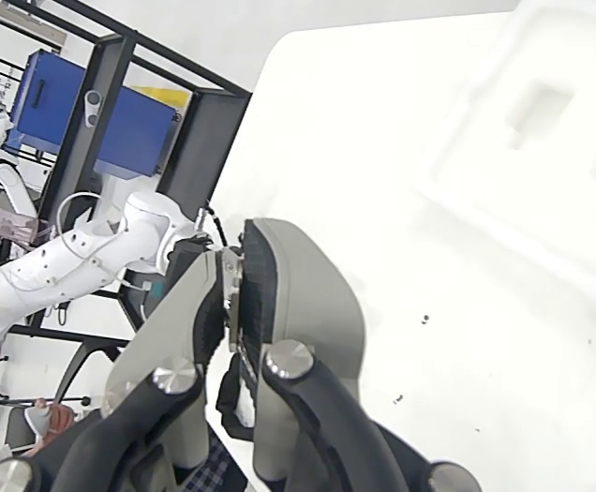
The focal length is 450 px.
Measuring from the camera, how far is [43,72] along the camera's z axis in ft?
6.15

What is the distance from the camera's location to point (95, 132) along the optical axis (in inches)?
38.88

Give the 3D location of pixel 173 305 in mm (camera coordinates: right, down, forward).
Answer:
(-31, 15, 106)

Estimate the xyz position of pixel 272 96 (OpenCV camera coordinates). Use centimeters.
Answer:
(-4.7, -24.9, 74.5)

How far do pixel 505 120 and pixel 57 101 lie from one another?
6.820 feet

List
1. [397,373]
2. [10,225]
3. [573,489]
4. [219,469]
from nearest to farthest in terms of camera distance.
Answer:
[573,489]
[397,373]
[219,469]
[10,225]

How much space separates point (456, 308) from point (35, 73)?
2.12 meters

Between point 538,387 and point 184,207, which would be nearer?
point 538,387

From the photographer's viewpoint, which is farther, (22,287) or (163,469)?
(22,287)

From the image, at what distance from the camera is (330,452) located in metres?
0.07

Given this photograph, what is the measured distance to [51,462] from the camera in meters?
0.07

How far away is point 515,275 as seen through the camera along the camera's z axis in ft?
1.31

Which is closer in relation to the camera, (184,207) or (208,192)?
(208,192)

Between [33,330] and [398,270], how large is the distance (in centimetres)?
107.7

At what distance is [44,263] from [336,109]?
0.44 m

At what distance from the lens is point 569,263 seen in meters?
0.34

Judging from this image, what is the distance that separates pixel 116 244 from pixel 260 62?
172.4 centimetres

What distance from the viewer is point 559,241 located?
1.148ft

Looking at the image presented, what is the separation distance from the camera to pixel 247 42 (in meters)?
2.19

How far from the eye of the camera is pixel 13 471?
0.07m

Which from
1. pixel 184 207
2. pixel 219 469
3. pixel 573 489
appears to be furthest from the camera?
pixel 184 207

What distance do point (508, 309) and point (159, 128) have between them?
224.8 cm

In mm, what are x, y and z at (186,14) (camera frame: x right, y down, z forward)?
(-764, -1578, 2952)
